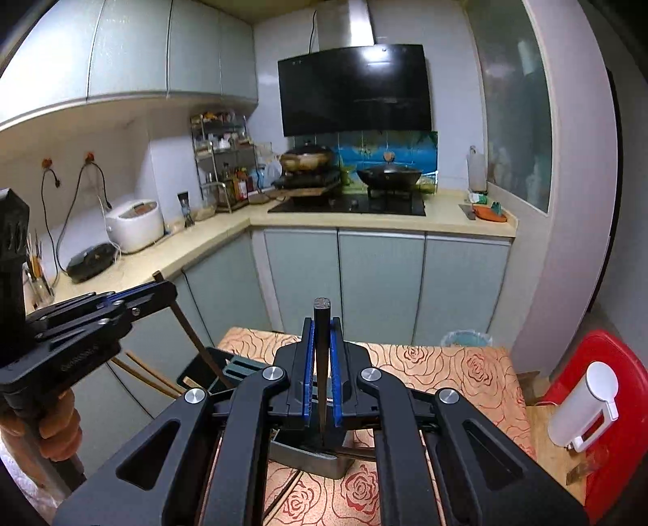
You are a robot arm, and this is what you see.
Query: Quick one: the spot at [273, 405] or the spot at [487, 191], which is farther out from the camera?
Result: spot at [487, 191]
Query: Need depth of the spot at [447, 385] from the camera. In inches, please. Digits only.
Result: 14.9
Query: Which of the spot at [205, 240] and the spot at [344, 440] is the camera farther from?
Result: spot at [205, 240]
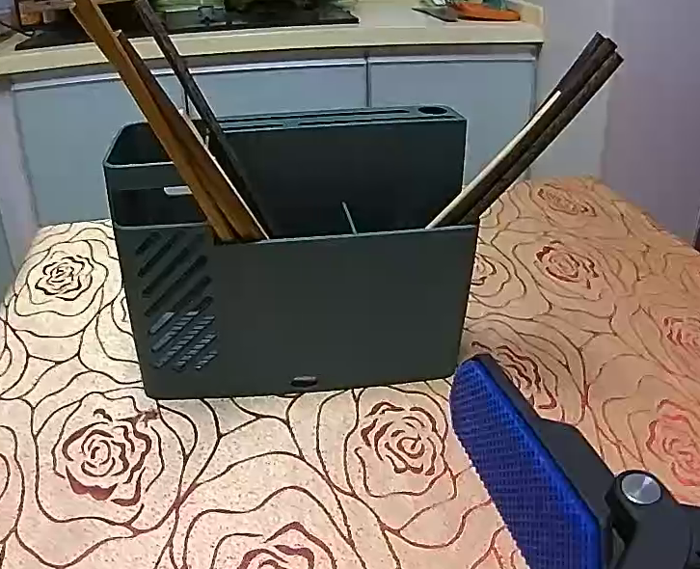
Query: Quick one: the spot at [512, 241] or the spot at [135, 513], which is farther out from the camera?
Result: spot at [512, 241]
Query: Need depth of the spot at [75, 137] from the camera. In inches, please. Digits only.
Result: 43.3
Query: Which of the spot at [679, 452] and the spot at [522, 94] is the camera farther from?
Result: spot at [522, 94]
